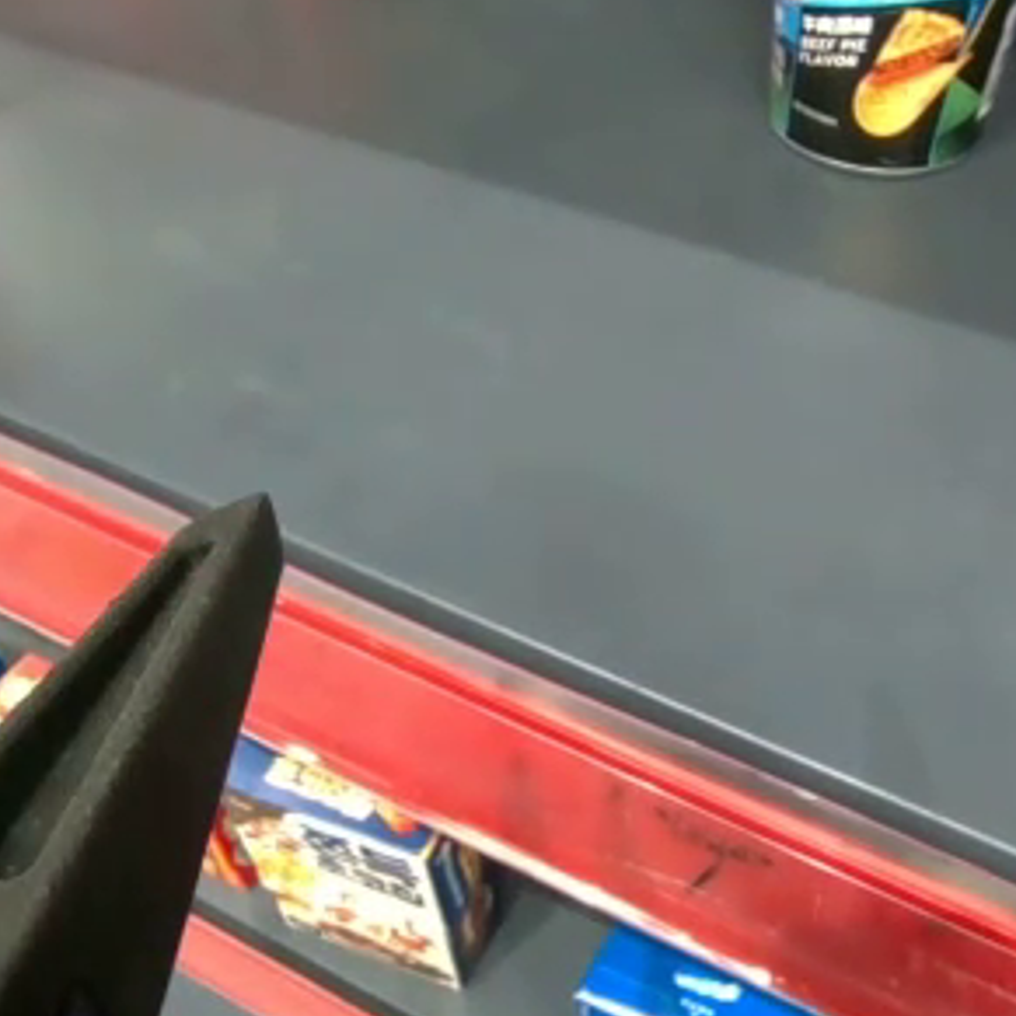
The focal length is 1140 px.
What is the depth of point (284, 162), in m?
0.364
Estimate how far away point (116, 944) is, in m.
0.081
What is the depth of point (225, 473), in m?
0.283
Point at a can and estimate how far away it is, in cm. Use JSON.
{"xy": [895, 12], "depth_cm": 32.4}
